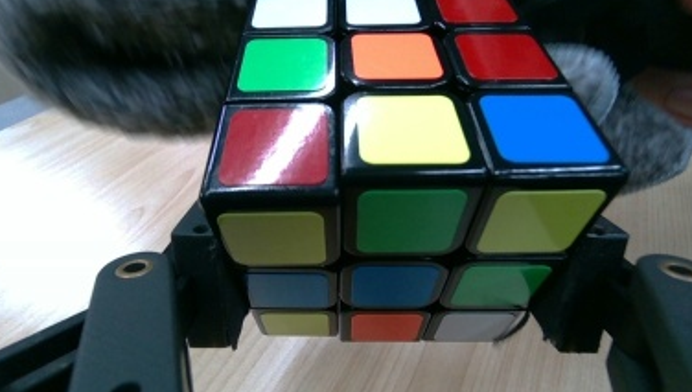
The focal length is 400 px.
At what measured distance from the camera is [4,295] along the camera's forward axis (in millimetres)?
226

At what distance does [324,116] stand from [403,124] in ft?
0.044

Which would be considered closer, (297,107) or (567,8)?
(297,107)

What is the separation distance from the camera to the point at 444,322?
3.75 inches

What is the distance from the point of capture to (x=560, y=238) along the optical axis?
0.233ft

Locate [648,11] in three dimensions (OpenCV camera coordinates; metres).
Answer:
(0.078, -0.047, 0.102)

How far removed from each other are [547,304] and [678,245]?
0.631 feet

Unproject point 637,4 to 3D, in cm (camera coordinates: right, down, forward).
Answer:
(7.3, -4.8, 10.0)

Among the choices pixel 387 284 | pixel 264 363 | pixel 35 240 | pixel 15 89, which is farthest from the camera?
pixel 15 89

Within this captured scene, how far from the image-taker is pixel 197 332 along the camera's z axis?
0.269 ft

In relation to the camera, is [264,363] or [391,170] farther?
[264,363]

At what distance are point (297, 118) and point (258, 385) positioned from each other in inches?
5.87

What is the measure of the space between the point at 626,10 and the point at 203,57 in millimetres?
112

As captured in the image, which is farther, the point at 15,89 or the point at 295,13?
the point at 15,89

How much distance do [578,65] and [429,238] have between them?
0.074 meters

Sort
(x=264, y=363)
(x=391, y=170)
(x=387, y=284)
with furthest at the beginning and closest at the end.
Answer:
(x=264, y=363) > (x=387, y=284) > (x=391, y=170)

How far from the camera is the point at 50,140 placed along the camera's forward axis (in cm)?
36.9

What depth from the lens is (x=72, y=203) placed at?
0.951ft

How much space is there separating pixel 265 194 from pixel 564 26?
0.303ft

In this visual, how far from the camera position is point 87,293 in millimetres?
223

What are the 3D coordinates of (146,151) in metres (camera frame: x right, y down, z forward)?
(-0.173, -0.038, 0.339)

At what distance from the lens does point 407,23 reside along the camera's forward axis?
85 millimetres

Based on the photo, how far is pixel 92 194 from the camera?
0.972 ft
